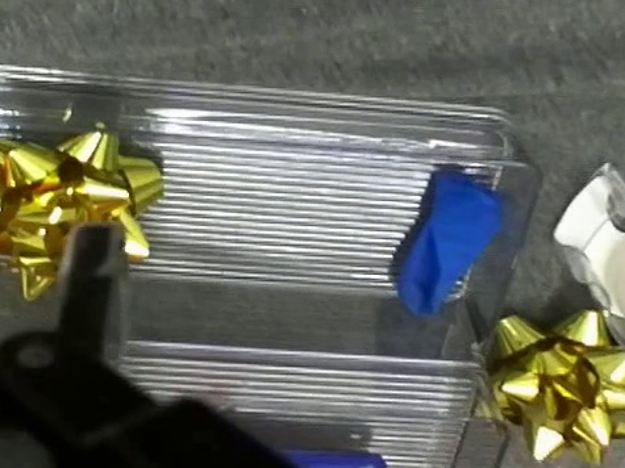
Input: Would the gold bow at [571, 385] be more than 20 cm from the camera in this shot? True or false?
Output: True.
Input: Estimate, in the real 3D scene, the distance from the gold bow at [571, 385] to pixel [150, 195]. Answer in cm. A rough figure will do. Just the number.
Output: 18
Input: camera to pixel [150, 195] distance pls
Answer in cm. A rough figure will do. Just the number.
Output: 32
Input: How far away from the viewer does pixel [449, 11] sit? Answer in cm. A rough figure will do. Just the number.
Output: 31
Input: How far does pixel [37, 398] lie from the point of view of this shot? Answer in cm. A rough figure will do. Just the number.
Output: 11
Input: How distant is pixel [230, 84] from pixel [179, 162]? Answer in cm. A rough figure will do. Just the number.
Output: 3
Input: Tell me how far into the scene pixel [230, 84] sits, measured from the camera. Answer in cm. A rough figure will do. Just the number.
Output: 32
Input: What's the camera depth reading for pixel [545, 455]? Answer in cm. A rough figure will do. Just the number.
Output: 40
